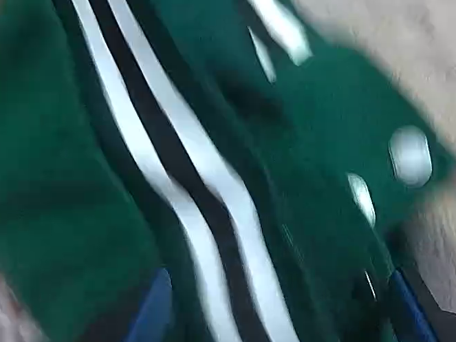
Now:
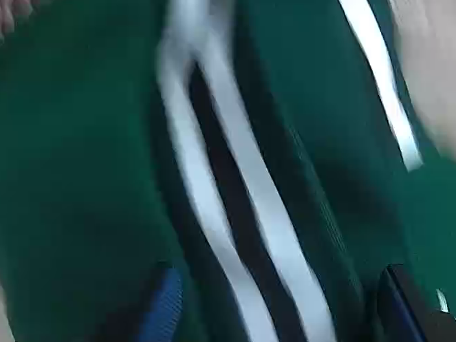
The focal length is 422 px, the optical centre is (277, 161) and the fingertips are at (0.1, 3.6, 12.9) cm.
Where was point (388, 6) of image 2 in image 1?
out of view
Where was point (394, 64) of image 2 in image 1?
out of view
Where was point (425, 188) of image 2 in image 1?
[317, 77]
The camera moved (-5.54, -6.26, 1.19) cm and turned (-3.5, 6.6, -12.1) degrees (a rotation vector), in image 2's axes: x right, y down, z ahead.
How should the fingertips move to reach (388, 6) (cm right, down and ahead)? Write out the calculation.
Same point in image 1: out of view, so can't triangulate
Estimated depth ≈ 18.8 cm
Right of the camera ≈ 5.3 cm
Down from the camera ≈ -7.4 cm
From the fingertips = (right, down, depth) - fingertips = (5.3, -7.4, 18.8) - (0.1, 3.6, 12.9) = (5.2, -11.0, 5.9) cm
Between the fingers? no
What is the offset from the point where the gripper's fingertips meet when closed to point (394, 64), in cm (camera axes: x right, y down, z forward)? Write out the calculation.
Same point in image 1: out of view, so can't triangulate
Estimated depth ≈ 18.9 cm
Right of the camera ≈ 5.5 cm
Down from the camera ≈ -4.5 cm
From the fingertips = (right, down, depth) - fingertips = (5.5, -4.5, 18.9) - (0.1, 3.6, 12.9) = (5.4, -8.1, 6.0) cm
Between the fingers? no
